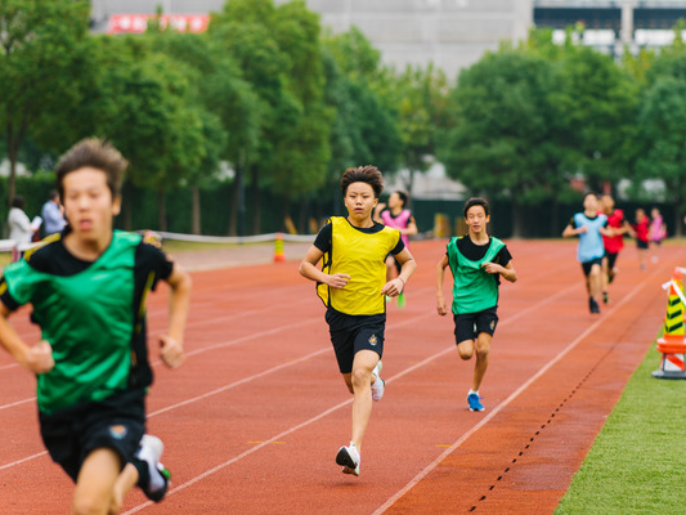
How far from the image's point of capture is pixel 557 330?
17551mm

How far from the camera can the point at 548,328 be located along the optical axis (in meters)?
17.8

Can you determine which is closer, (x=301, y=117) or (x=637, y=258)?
(x=637, y=258)

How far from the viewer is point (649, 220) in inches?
2646

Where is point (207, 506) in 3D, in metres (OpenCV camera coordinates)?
(-0.77, 1.42, 6.93)

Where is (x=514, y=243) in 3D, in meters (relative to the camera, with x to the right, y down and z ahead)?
(8.26, -0.65, 58.39)

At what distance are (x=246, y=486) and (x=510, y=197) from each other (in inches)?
2434

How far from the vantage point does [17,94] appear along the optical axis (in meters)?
33.6

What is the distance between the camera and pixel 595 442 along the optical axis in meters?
8.89

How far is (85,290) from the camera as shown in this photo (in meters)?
4.66

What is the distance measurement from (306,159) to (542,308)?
34.5 metres

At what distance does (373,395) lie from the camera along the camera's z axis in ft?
28.4

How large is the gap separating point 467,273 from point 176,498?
12.4ft

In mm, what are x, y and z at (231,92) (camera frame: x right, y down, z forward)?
(-4426, -6538, 47975)

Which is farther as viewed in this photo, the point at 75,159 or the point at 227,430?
the point at 227,430

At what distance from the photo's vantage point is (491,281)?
10.1 meters

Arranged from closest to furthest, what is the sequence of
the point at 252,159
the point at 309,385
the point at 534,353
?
the point at 309,385 → the point at 534,353 → the point at 252,159

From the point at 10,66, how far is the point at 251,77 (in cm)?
1978

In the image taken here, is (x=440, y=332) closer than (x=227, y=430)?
No

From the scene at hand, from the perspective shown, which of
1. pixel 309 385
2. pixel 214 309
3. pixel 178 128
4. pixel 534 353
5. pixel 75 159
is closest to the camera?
pixel 75 159

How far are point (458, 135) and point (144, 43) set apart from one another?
27000mm

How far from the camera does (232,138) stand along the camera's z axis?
159 feet

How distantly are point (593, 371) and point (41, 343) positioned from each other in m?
9.51
